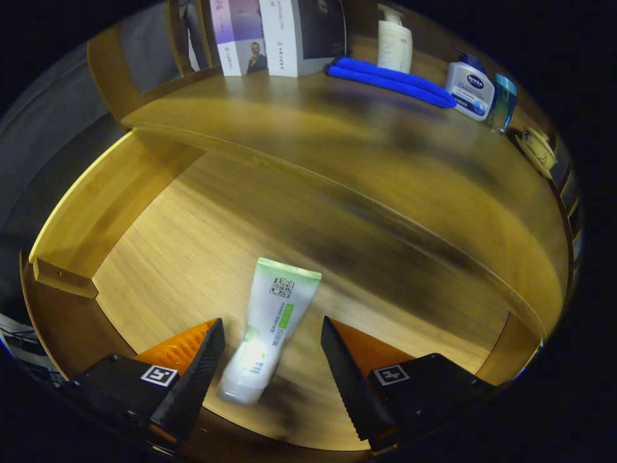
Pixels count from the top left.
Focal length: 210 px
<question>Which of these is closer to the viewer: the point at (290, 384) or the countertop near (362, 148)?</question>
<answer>The countertop near (362, 148).</answer>
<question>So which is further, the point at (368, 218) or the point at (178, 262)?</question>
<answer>The point at (178, 262).</answer>
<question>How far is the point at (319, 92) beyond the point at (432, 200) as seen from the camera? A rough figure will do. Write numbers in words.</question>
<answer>Fifty-four millimetres.</answer>
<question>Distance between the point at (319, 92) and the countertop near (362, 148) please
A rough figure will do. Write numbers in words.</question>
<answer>Ninety millimetres.</answer>
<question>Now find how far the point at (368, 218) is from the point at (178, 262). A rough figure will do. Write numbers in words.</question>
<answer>One hundred seventy-seven millimetres.</answer>
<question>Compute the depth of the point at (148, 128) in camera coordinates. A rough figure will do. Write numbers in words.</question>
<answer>One hundred eighteen millimetres.</answer>
